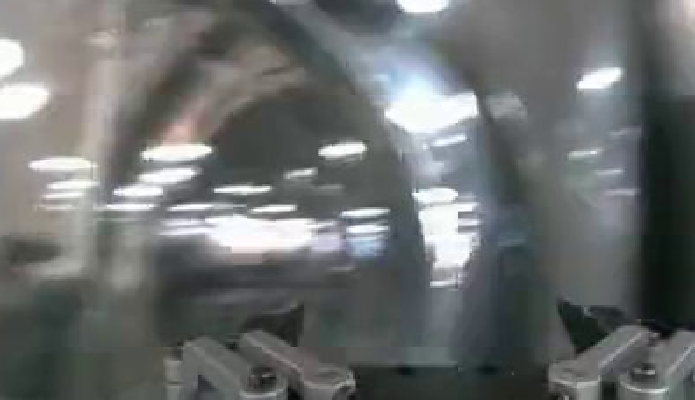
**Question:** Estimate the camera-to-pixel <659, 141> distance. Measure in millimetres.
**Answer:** approximately 380 mm

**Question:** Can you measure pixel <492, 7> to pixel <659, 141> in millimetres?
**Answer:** approximately 168 mm

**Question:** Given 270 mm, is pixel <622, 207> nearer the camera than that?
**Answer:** no

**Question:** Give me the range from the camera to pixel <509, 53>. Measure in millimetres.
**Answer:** approximately 440 mm

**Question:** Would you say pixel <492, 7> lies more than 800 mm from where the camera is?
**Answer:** no

